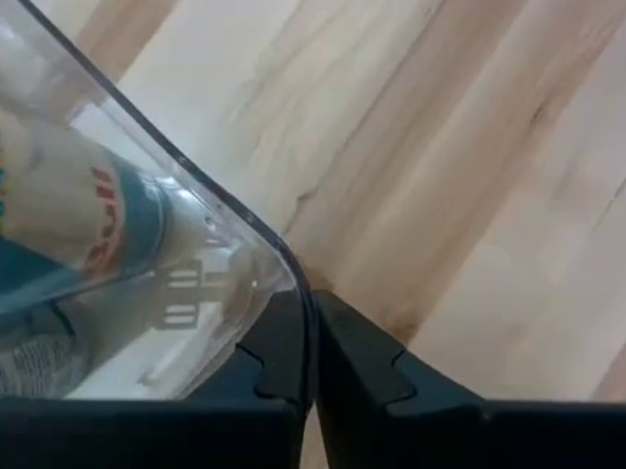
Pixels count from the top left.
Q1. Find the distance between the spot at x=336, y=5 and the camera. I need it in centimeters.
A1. 21.5 cm, roughly.

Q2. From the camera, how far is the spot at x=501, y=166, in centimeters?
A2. 23.2 cm from the camera.

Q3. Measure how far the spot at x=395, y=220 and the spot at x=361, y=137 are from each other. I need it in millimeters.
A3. Around 41 mm, point to point.

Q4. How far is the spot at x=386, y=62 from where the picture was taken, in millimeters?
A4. Somewhere near 220 mm.

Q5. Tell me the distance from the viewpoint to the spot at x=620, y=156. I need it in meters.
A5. Somewhere near 0.245 m.

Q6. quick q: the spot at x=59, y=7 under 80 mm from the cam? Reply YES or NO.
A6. NO

